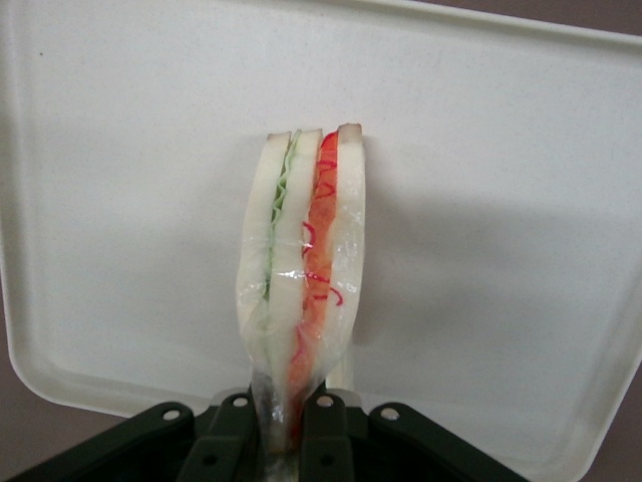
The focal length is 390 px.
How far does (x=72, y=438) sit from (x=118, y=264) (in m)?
0.150

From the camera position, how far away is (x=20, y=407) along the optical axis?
28.2 cm

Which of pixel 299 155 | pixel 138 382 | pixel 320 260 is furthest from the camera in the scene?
pixel 138 382

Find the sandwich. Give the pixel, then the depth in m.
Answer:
(306, 271), 0.138 m

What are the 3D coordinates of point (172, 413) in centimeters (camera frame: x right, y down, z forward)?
(-4.3, 4.7, 10.9)

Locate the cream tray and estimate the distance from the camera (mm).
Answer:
(522, 252), 214 mm

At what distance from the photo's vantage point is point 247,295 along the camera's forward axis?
138mm

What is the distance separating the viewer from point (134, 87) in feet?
0.681

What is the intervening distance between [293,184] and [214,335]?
0.131 metres

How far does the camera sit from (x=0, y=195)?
0.227 meters

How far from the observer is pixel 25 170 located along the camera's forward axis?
22.6 centimetres

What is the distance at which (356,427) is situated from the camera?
0.366 ft

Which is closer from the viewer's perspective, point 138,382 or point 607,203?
point 607,203

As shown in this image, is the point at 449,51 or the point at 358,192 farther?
the point at 449,51

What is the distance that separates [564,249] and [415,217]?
83 mm

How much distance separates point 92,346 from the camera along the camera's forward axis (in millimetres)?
260

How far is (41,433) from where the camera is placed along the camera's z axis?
287mm

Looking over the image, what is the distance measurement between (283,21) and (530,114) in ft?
0.430

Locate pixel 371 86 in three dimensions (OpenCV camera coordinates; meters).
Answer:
(0.024, -0.081, 0.196)
